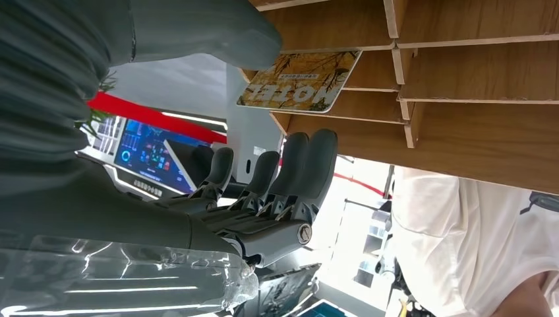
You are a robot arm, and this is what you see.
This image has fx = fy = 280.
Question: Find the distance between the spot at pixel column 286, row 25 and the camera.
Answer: Looking through the camera, the spot at pixel column 286, row 25 is about 14.8 centimetres away.

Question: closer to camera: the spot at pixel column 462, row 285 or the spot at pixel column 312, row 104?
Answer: Depth-wise, of the spot at pixel column 462, row 285 and the spot at pixel column 312, row 104, the nearer is the spot at pixel column 312, row 104.

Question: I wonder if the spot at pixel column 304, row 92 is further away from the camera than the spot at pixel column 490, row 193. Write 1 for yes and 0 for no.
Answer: 0

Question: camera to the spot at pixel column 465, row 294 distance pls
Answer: From the lens, the spot at pixel column 465, row 294 is about 41.3 centimetres away.

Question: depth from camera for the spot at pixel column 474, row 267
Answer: In this image, the depth of the spot at pixel column 474, row 267 is roughly 41.3 centimetres.

